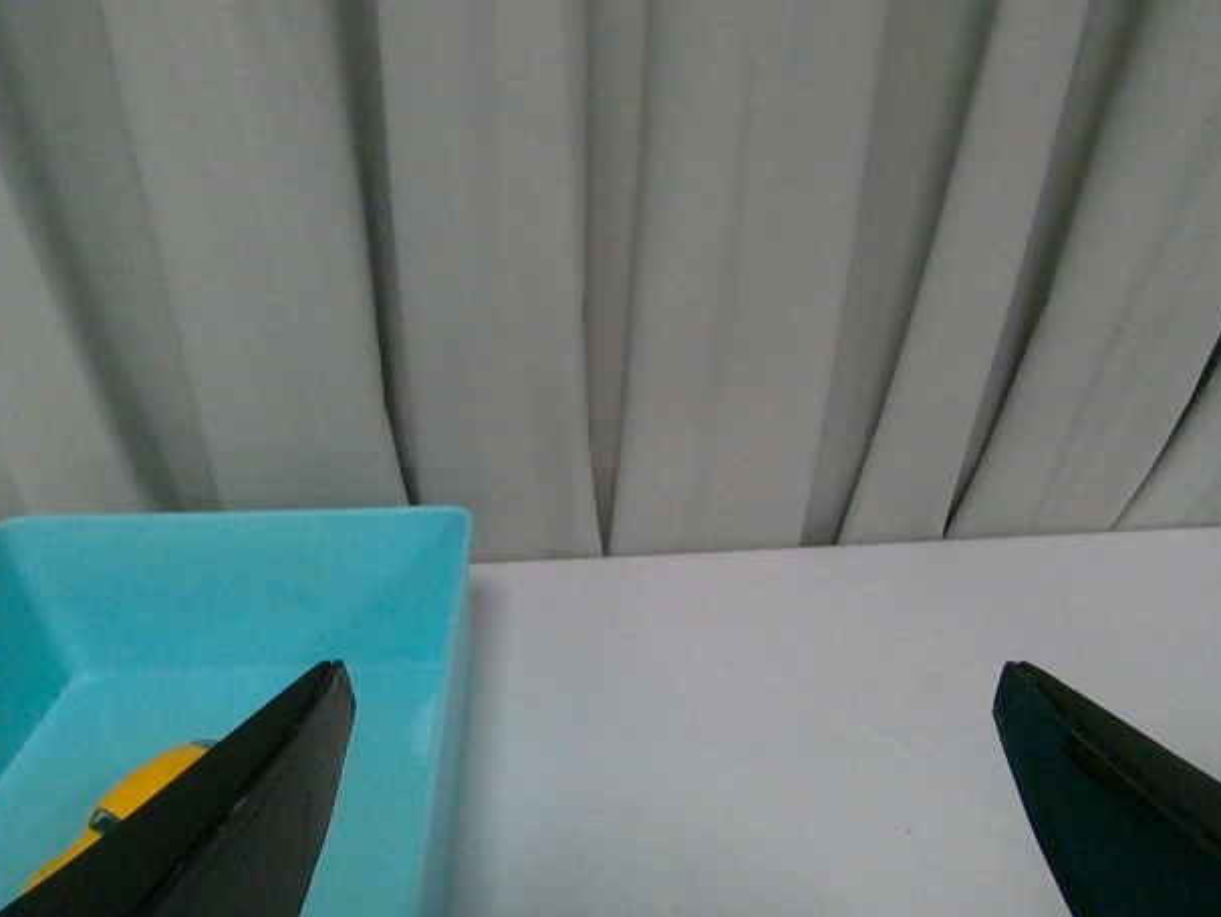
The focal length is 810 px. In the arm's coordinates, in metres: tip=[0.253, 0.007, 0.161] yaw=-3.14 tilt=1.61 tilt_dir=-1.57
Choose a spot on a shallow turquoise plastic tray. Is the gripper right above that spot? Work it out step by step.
Shallow turquoise plastic tray: at (111, 639)
Going straight down, the gripper lands: below the picture
Error right in the picture ≈ -0.269 m
Error up in the picture ≈ 0.276 m
Picture right, in the arm's axes = (cos(yaw), sin(yaw)) = (cos(-3.14), sin(-3.14)) = (-1.000, -0.002)
Picture up, in the arm's axes = (-sin(yaw), cos(yaw)) = (0.002, -1.000)
Move = error right * picture right + error up * picture up = -0.269 * (-1.000, -0.002) + 0.276 * (0.002, -1.000) = (0.270, -0.275) m
New position = tip + move = (0.253, 0.007) + (0.270, -0.275) = (0.523, -0.268) m
Length of the move = sqrt(0.270^2 + (-0.275)^2) = 0.385 m
Lined up (within 0.02 m)? 0.385 >= 0.02, so no
